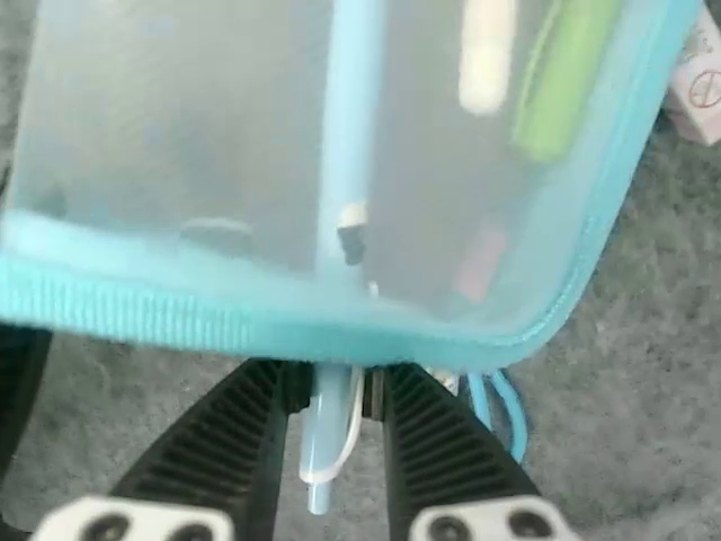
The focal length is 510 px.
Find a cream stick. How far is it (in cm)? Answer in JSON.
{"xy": [487, 58], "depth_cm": 14.8}
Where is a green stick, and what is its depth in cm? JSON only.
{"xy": [563, 79], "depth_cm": 14.5}
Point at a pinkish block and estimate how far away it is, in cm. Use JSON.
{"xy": [699, 70], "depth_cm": 15.7}
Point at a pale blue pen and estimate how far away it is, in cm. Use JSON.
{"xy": [325, 445], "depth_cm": 13.1}
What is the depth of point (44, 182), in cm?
16.9
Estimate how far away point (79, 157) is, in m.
0.166
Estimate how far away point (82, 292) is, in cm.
10.1
